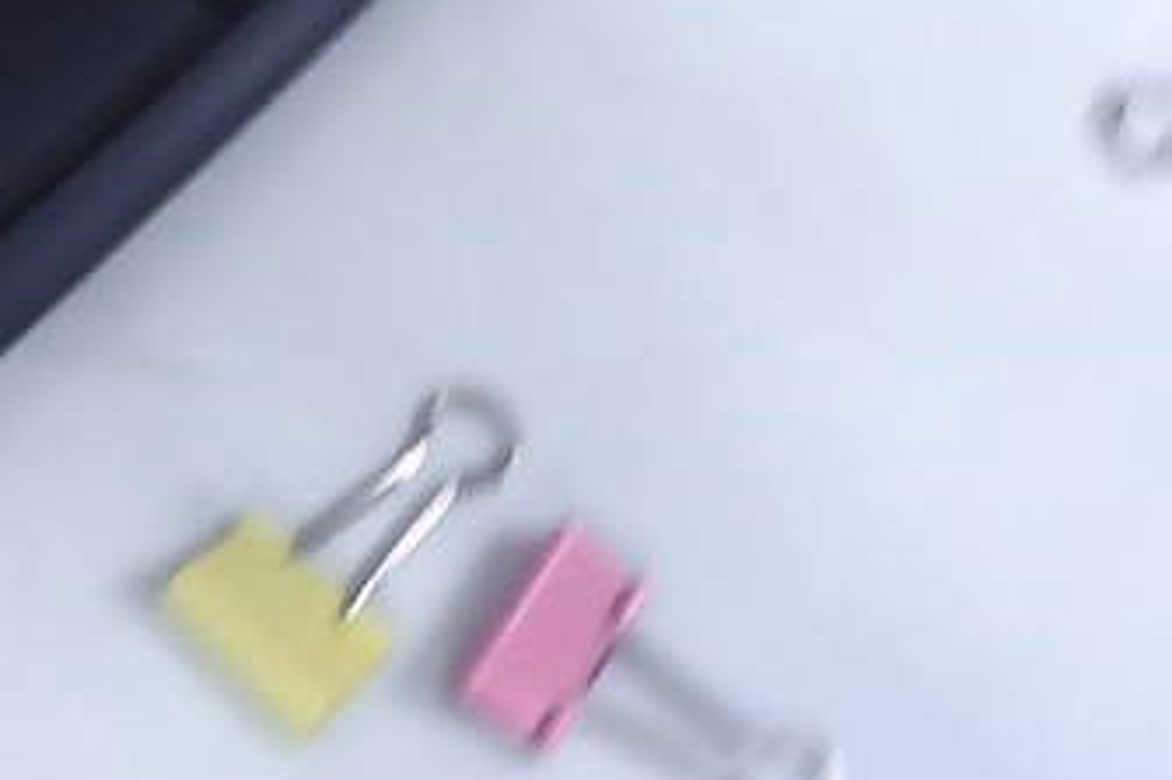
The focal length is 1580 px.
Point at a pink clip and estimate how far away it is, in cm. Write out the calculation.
Location: (551, 641)
Opposite edges: (493, 728), (611, 551)
Size in the image = √((611 − 493)² + (728 − 551)²) = 213 px
Physical size ≈ 2.8 cm
Distance = focal length × physical size / size in the image = 1580 × 2.8 / 213 = 20.8 cm
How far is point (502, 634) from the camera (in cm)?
19.3
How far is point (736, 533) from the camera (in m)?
0.209
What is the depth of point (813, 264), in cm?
22.4
